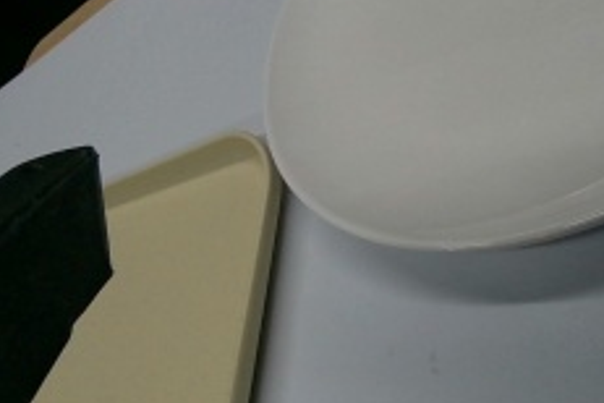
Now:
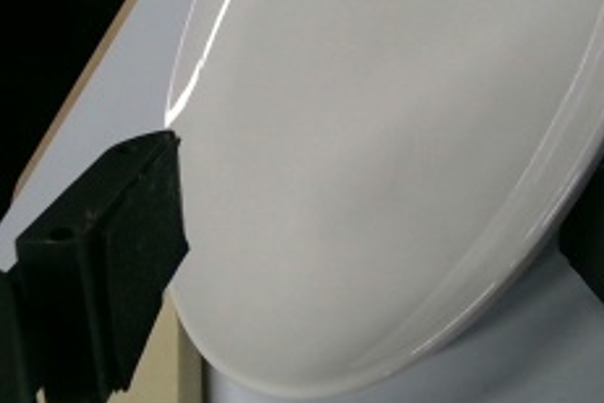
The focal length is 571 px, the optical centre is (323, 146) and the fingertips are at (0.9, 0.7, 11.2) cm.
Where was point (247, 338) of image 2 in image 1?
[325, 184]
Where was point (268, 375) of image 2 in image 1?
[341, 213]
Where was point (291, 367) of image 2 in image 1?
[362, 216]
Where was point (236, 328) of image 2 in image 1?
[319, 172]
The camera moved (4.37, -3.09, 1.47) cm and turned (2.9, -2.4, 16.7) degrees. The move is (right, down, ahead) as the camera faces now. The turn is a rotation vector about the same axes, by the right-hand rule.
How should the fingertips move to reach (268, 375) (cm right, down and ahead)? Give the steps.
Match in image 1: (341, 213)
Lens distortion: small
Without the rotation = (341, 213) rotated by (-2.9, 2.4, -16.7) degrees = (388, 231)
Shift in y = 231 - 375 = -144 px
Pixels from centre = 231 - 146 = 85 px
Depth = (focal length · move down - pixels from centre · move ahead) / shift = (571 · (-3.09) - 85 · 1.47) / (-144) = (-1764.39 - 124.95) / (-144) = -1889.34 / (-144) = 13.1 cm
Right of the camera = (x - centre x) · depth / focal length = (268 - 323) · 13.1 / 571 = -1.3 cm
Down from the camera = (y - centre y) · depth / focal length = (375 - 146) · 13.1 / 571 = 5.3 cm
Offset = (right, down, depth) - fingertips = (-1.3, 5.3, 13.1) - (0.9, 0.7, 11.2) = (-2.2, 4.6, 1.9) cm
Between the fingers? no
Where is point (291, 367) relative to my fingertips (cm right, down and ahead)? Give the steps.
Match in image 1: (362, 216)
Lens distortion: small
Without the rotation = (362, 216) rotated by (-2.9, 2.4, -16.7) degrees = (409, 228)
Shift in y = 228 - 367 = -139 px
Pixels from centre = 228 - 146 = 82 px
Depth = (focal length · move down - pixels from centre · move ahead) / shift = (571 · (-3.09) - 82 · 1.47) / (-139) = (-1764.39 - 120.54) / (-139) = -1884.93 / (-139) = 13.6 cm
Right of the camera = (x - centre x) · depth / focal length = (291 - 323) · 13.6 / 571 = -0.8 cm
Down from the camera = (y - centre y) · depth / focal length = (367 - 146) · 13.6 / 571 = 5.3 cm
Offset = (right, down, depth) - fingertips = (-0.8, 5.3, 13.6) - (0.9, 0.7, 11.2) = (-1.7, 4.6, 2.4) cm
Between the fingers? no
